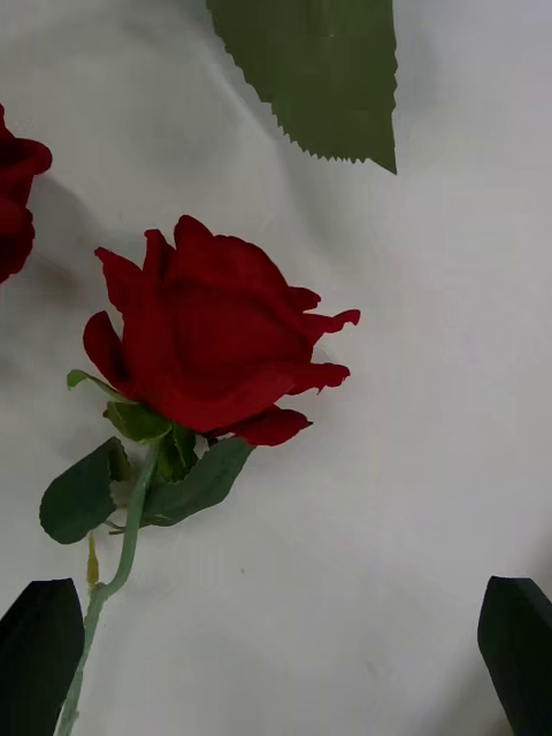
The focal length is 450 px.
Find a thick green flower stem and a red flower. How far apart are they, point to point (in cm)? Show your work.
Thick green flower stem: at (100, 593), depth ≈ 16.8 cm
Red flower: at (206, 334), depth ≈ 12.4 cm
Difference in the image plane ≈ 10.5 cm
Depth difference = 16.8 - 12.4 = 4.4 cm
Distance = sqrt(difference in the image plane^2 + depth difference^2) = sqrt(10.5^2 + 4.4^2) = 11.4 cm
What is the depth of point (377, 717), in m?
0.228
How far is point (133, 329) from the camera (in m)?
0.132
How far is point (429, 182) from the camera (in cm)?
18.5
